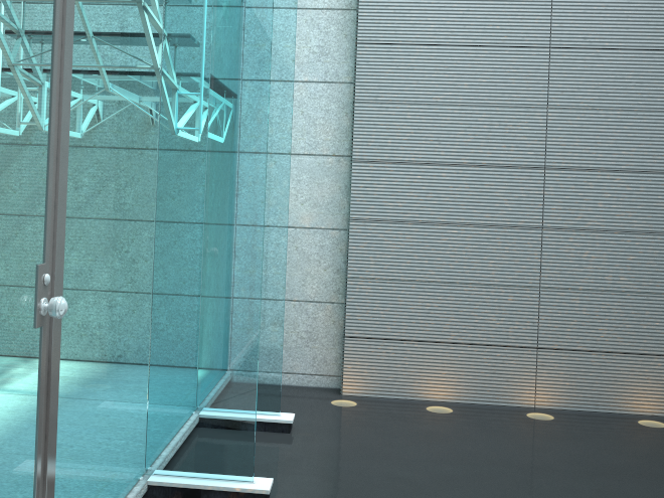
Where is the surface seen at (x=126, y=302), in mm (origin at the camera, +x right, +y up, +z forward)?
(-634, -165, 2723)

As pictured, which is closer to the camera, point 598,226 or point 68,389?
point 68,389

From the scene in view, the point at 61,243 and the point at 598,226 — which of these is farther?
the point at 598,226

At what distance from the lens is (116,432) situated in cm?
269

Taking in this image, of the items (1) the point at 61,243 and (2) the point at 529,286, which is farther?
(2) the point at 529,286

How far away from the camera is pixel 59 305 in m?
1.98

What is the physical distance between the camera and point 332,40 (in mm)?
4855

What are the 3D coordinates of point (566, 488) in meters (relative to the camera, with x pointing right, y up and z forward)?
(0.87, -0.88, 3.44)

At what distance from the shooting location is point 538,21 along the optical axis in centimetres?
463

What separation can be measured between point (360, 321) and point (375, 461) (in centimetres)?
121

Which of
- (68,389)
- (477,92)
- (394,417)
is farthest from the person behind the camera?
(477,92)

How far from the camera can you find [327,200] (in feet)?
16.1

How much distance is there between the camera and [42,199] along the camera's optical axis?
1966 mm

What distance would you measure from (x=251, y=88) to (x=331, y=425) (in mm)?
1800

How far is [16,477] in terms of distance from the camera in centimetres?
191

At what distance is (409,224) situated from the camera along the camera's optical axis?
4719mm

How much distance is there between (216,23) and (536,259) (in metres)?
2.39

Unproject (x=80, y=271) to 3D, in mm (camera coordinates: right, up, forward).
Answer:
(-645, -58, 2261)

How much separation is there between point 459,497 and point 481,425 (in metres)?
1.10

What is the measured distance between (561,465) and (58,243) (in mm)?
2460

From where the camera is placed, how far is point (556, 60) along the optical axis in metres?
4.64

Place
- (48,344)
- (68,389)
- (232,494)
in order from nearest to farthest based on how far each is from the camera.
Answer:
1. (48,344)
2. (68,389)
3. (232,494)

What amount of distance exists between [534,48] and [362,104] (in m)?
0.92
